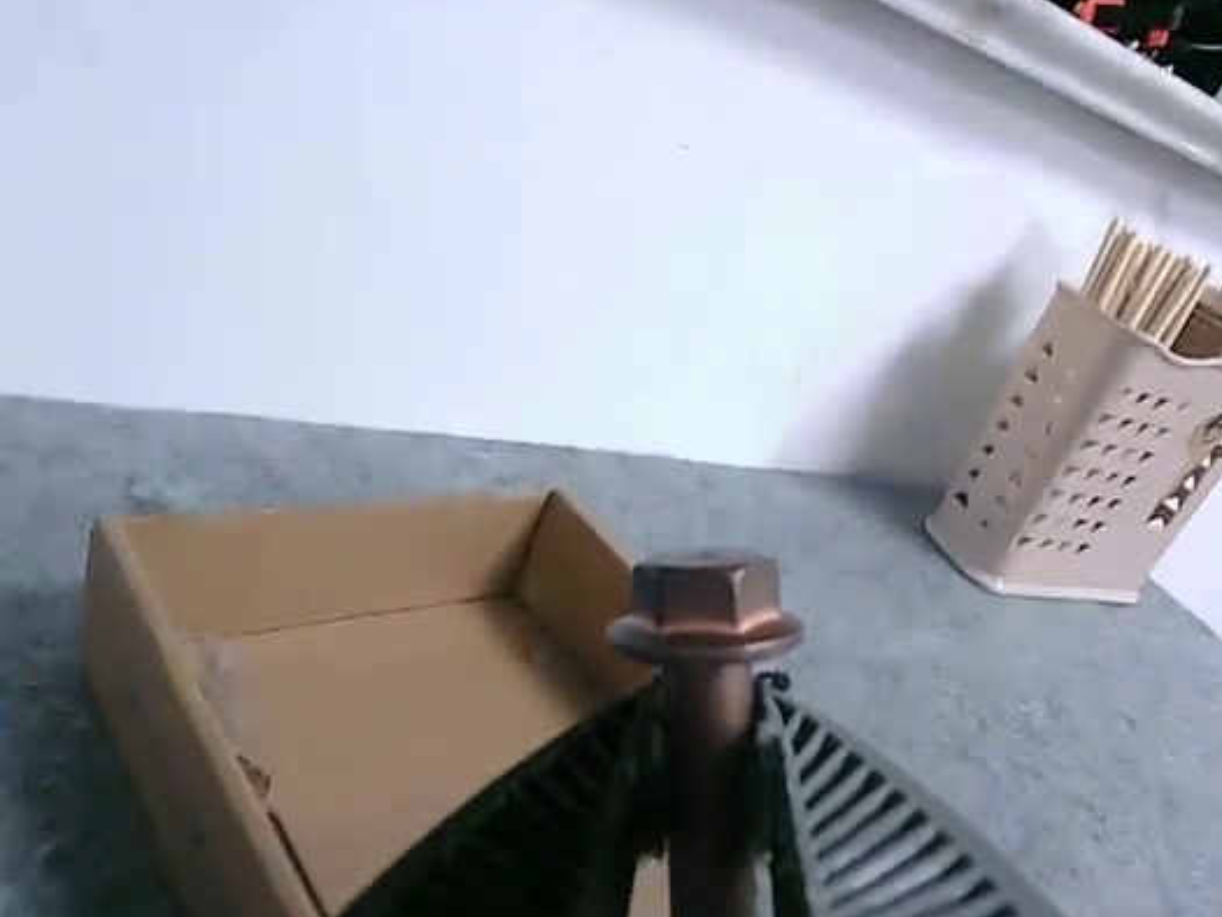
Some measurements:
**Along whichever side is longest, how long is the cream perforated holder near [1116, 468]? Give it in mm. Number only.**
223

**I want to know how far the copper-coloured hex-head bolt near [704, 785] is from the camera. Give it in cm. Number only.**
12.2

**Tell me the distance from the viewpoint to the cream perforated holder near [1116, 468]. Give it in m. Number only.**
0.590

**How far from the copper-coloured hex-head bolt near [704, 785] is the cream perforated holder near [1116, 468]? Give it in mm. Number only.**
520

